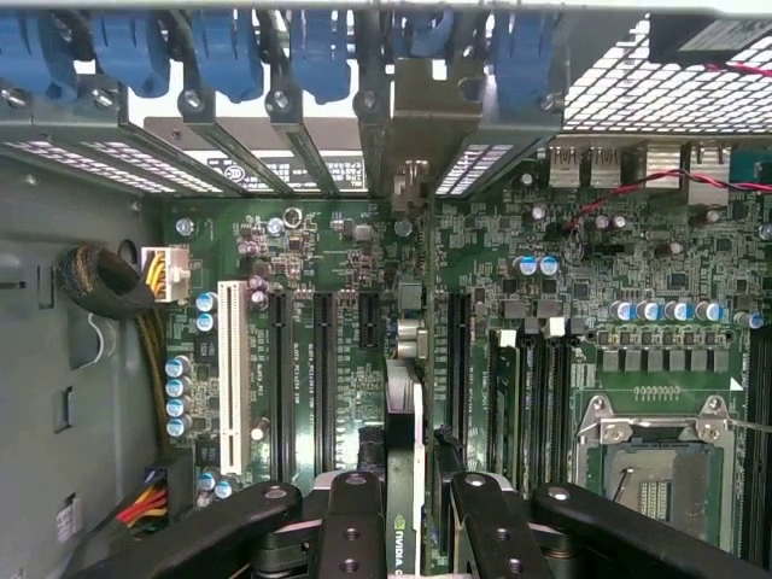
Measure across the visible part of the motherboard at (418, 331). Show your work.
Actual size ≈ 27.6 cm
Edge pixels: (169, 310), (763, 362)
Size in pixels = √((763 - 169)² + (362 - 310)²) = 596 px
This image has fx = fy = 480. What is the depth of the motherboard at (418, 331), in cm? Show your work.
Distance = focal length × actual size / size in pixels = 480 × 27.6 / 596 = 22.2 cm
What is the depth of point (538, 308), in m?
0.217
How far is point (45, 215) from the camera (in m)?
0.151
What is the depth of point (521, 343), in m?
0.210
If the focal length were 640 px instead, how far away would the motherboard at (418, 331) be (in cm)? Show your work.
Distance = focal length × actual size / size in pixels = 640 × 27.6 / 596 = 29.6 cm
